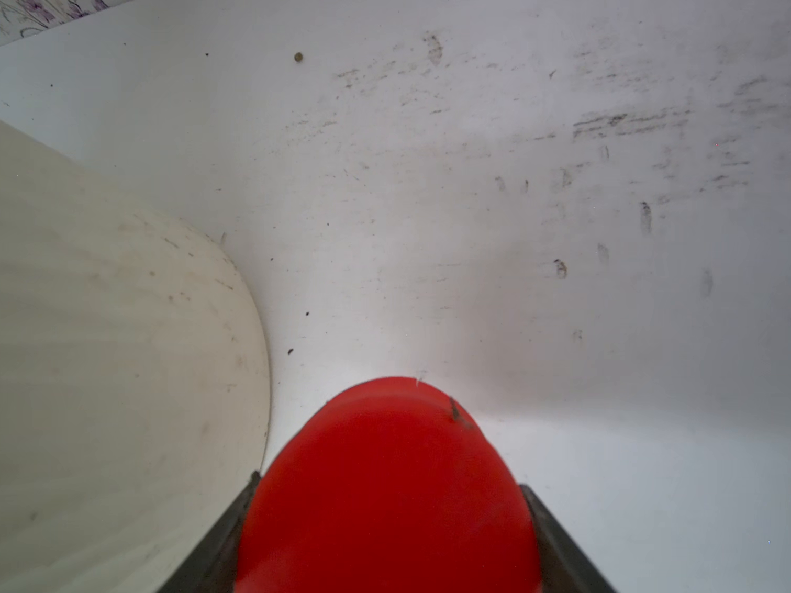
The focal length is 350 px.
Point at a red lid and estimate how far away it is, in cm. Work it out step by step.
Position in the image: (387, 526)
Edges: (253, 498), (523, 498)
Size in pixels = 523 - 253 = 270 px
Actual size ≈ 5.9 cm
Distance from the camera = focal length * actual size / size in pixels = 350 * 5.9 / 270 = 7.6 cm
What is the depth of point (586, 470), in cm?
14.3
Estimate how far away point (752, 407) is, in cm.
13.1
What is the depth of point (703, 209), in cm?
14.4
